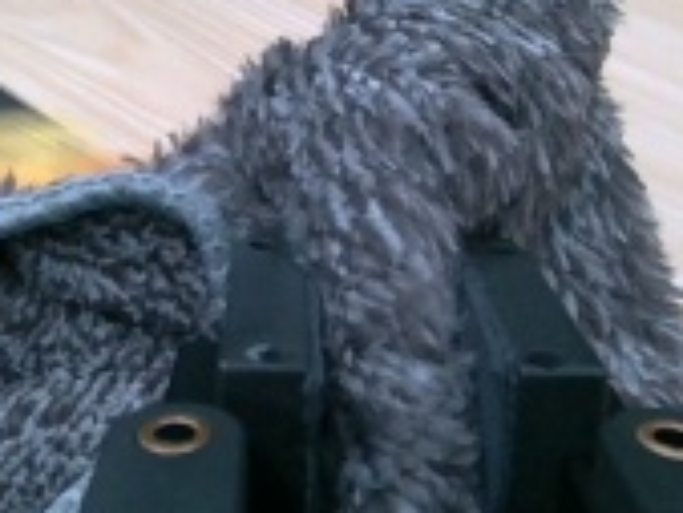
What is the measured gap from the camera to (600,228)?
105 mm

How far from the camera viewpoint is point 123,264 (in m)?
0.094

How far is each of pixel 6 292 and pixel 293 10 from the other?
30.7cm

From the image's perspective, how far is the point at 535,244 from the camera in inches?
3.95

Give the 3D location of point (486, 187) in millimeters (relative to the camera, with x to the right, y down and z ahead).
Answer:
(15, -7, 93)

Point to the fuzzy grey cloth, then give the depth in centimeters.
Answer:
[422, 151], 9.0 centimeters

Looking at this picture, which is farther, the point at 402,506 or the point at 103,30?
the point at 103,30

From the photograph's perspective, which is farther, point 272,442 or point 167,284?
point 167,284

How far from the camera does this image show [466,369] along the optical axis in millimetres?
83

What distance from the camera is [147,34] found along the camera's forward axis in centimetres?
37.2

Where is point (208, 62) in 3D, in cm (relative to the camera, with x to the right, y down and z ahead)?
(-5.5, -7.9, 35.4)

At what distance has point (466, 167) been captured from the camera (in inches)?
3.60

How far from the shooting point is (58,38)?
375 mm

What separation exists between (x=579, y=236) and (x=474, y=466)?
0.117 ft

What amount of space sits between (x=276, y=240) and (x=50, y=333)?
0.089 feet

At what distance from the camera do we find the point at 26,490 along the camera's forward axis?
0.293 feet

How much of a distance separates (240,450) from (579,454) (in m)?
0.028

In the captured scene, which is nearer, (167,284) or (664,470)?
(664,470)
